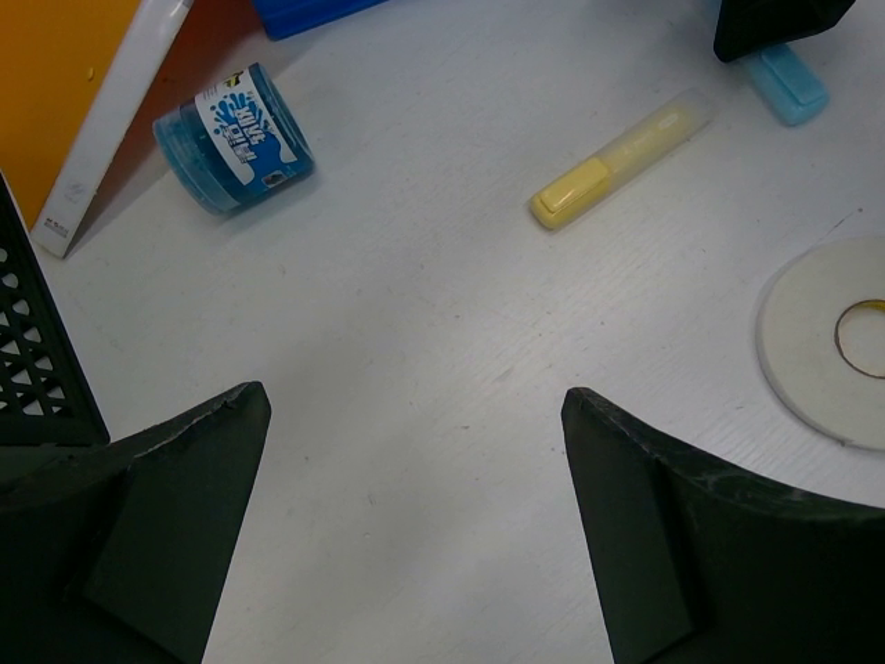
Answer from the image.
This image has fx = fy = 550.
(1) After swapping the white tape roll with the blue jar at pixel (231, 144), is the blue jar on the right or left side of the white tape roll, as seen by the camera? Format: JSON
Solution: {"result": "right"}
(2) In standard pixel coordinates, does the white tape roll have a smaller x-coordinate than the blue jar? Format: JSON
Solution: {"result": "no"}
